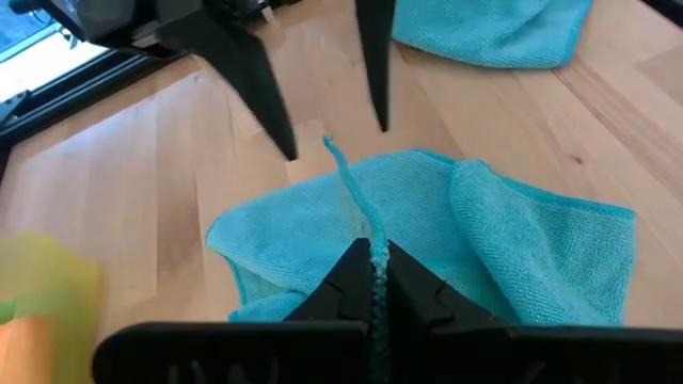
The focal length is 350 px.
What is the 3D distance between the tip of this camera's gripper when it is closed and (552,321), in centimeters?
12.6

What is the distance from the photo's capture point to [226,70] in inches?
6.26

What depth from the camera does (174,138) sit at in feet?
1.27

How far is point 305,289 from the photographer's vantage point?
0.21 metres

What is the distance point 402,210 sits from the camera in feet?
0.85

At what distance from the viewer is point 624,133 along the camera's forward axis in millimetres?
239

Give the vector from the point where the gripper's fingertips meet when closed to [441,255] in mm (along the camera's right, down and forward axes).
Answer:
(56, 22, 126)

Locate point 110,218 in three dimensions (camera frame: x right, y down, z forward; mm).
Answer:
(-247, 24, 361)

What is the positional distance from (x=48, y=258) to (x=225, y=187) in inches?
6.06

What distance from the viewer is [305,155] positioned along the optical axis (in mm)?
318

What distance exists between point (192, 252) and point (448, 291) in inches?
11.31

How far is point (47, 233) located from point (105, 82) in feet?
0.68

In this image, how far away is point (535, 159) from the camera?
0.25 m

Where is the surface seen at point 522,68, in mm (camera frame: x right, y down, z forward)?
(149, -106, 287)

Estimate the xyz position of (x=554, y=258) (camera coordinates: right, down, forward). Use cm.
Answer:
(12.6, 3.8, 20.6)

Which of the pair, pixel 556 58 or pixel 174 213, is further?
pixel 174 213

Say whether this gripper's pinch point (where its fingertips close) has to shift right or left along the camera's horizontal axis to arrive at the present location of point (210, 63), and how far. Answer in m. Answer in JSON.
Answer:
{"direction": "left", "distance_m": 0.071}

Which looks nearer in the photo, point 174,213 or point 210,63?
point 210,63

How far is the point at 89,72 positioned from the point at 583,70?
1.961 ft

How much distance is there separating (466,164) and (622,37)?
7.03 inches

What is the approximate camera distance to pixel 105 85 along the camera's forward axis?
0.46 meters

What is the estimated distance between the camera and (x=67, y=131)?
46.3cm

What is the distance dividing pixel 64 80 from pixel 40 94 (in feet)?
0.14

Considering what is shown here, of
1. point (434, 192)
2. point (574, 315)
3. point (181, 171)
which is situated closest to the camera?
point (574, 315)

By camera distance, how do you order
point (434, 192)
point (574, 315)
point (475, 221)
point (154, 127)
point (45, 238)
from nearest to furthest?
point (574, 315) → point (475, 221) → point (434, 192) → point (45, 238) → point (154, 127)

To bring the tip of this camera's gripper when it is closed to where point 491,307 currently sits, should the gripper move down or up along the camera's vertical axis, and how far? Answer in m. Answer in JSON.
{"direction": "down", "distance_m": 0.049}

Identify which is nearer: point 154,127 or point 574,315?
point 574,315
